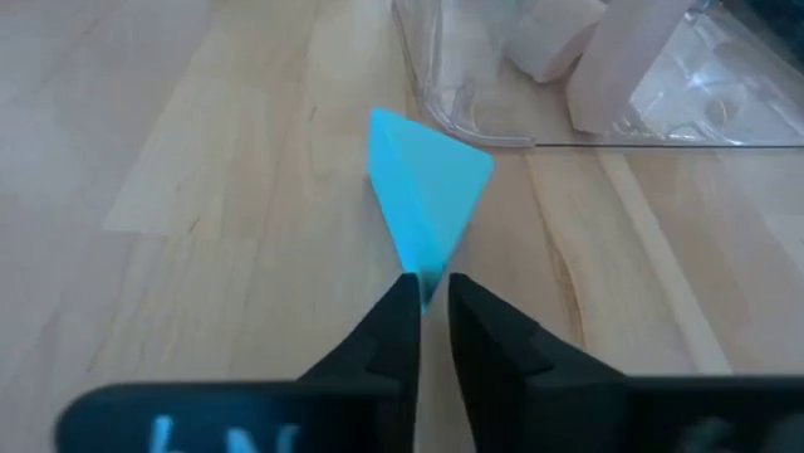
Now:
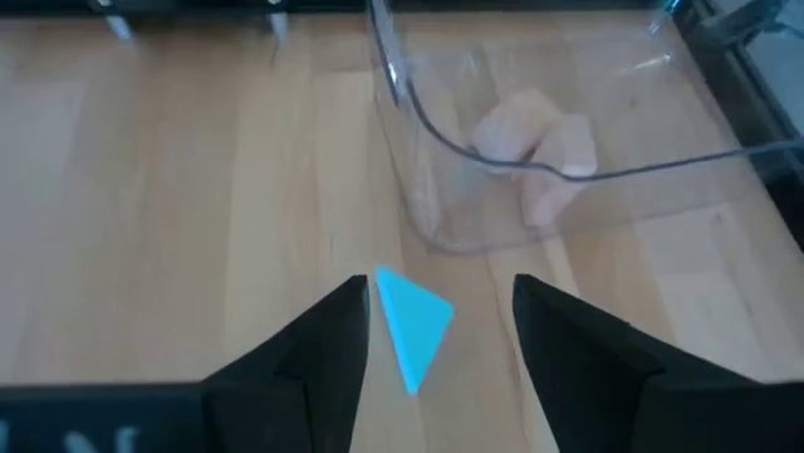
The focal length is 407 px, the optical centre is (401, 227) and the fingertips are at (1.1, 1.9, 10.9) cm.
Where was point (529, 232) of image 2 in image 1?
[579, 139]
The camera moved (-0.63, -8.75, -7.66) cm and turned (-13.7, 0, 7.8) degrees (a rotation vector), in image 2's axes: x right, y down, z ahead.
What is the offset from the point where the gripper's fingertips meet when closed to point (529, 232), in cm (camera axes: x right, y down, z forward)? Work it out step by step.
Match in image 1: (579, 139)
Lens distortion: small
Without the rotation = (579, 139) rotated by (13.7, 0, -7.8) degrees = (574, 3)
Parallax in y = 3 - 232 = -229 px
Pixels from centre = 3 - 227 = -224 px
Depth = (focal length * move down - pixels from centre * move ahead) / parallax = (407 * (-8.75) - (-224) * (-7.66)) / (-229) = (-3561.25 - 1715.84) / (-229) = -5277.09 / (-229) = 23.0 cm
Right of the camera = (x - centre x) * depth / focal length = (529 - 401) * 23.0 / 407 = 7.2 cm
Down from the camera = (y - centre y) * depth / focal length = (232 - 227) * 23.0 / 407 = 0.3 cm
From the fingertips = (right, down, depth) - fingertips = (7.2, 0.3, 23.0) - (1.1, 1.9, 10.9) = (6.1, -1.6, 12.1) cm
Would the fingertips close on that exact spot? no
